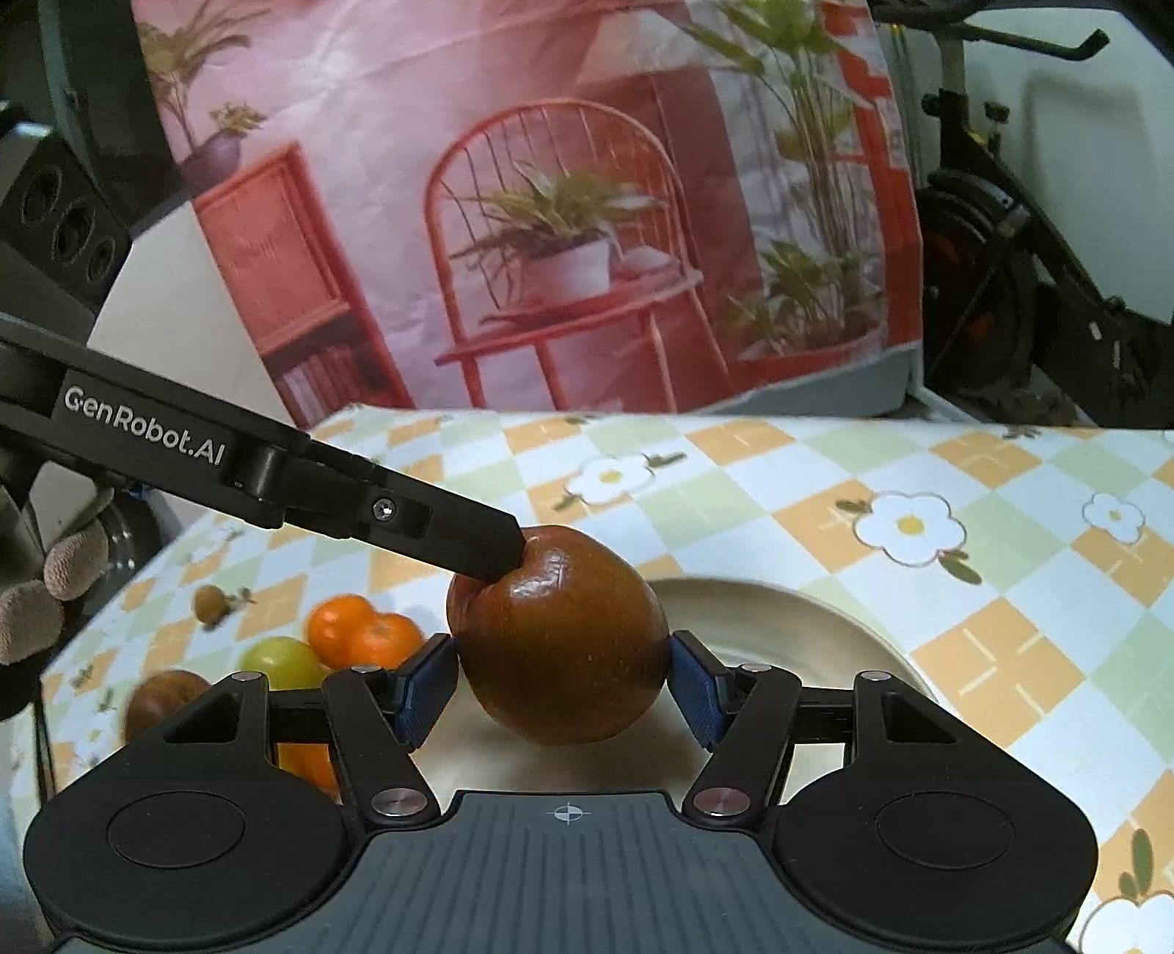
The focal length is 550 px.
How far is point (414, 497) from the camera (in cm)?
11.9
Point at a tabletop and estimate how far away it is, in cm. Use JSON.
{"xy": [990, 514], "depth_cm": 20.6}
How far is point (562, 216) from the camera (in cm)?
76.0
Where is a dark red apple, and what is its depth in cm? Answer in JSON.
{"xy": [557, 638], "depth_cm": 12.0}
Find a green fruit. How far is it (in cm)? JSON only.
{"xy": [282, 660], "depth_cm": 21.7}
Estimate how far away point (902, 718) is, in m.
0.071
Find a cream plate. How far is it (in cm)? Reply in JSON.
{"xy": [799, 624], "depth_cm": 17.6}
